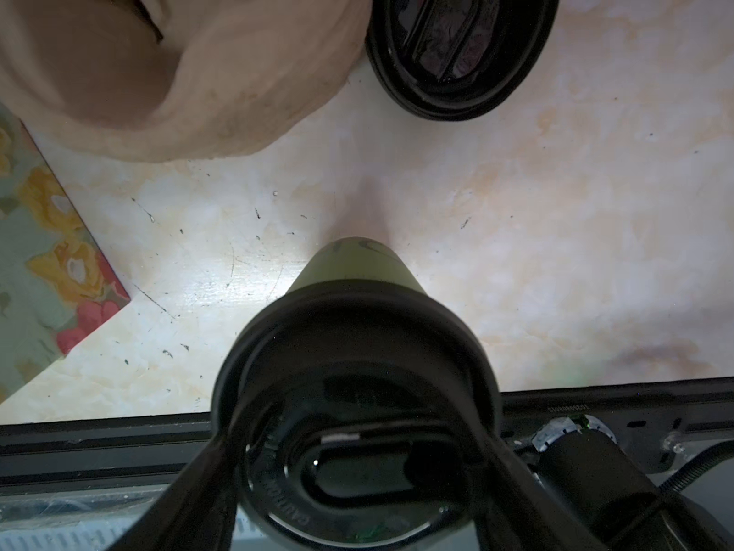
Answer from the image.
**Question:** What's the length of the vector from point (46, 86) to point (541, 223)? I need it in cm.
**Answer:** About 24.3cm, straight-line.

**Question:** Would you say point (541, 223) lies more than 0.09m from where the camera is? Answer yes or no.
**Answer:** yes

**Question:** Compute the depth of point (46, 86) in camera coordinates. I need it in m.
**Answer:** It's roughly 0.069m from the lens.

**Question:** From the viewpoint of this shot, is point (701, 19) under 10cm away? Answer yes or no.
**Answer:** no

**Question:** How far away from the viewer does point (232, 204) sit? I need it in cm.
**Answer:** Approximately 19.0cm.

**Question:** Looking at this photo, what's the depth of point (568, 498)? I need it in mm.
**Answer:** It's 67mm away.

